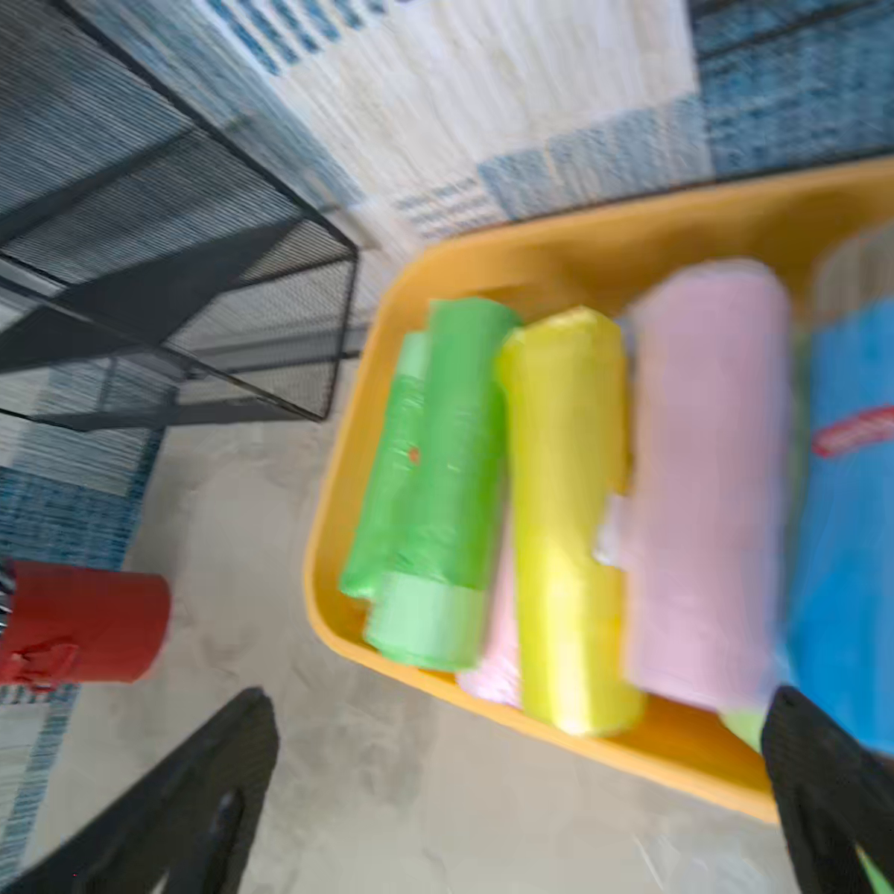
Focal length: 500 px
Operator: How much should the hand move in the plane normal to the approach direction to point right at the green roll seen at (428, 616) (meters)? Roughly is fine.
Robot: Left by 0.04 meters, then down by 0.06 meters.
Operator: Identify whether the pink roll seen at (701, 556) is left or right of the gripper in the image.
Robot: Right.
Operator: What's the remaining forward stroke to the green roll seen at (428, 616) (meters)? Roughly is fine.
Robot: 0.09 meters.
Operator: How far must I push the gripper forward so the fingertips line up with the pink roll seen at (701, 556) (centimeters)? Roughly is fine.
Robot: 6 centimeters.
